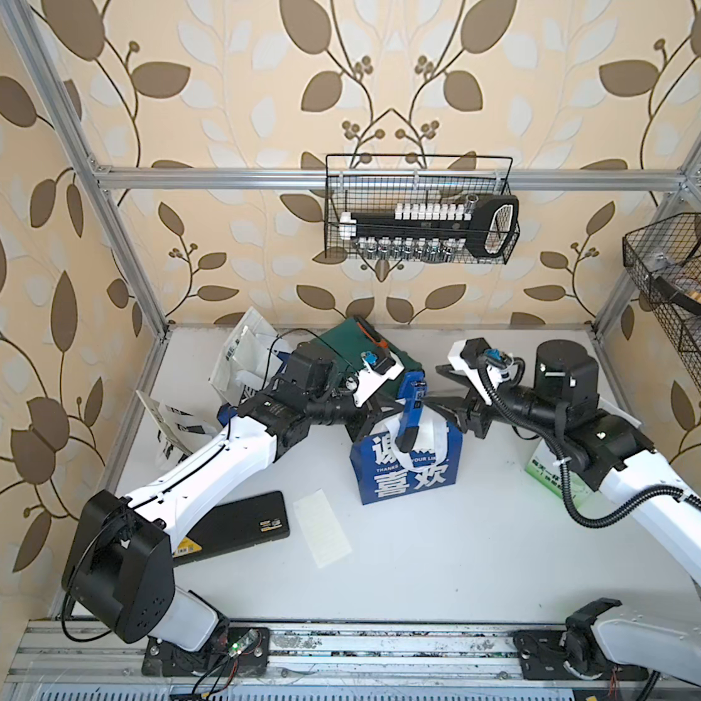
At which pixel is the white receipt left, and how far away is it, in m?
(328, 541), 0.881 m
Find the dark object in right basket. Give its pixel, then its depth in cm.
(683, 301), 75.2 cm
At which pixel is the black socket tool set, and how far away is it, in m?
(480, 227), 0.853 m
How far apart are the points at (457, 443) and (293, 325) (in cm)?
57.6
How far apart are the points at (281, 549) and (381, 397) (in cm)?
37.3
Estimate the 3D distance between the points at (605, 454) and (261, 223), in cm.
82.2
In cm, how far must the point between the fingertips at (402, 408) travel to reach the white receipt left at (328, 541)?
31.1
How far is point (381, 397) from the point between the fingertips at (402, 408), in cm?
5.7
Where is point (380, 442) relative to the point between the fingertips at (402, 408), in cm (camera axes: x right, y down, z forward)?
-3.3, 6.6, 6.0
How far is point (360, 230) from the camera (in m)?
0.87
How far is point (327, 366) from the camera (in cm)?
63.9
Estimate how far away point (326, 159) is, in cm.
88.0
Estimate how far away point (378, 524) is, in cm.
89.4
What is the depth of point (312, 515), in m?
0.91
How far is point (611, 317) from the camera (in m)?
1.21
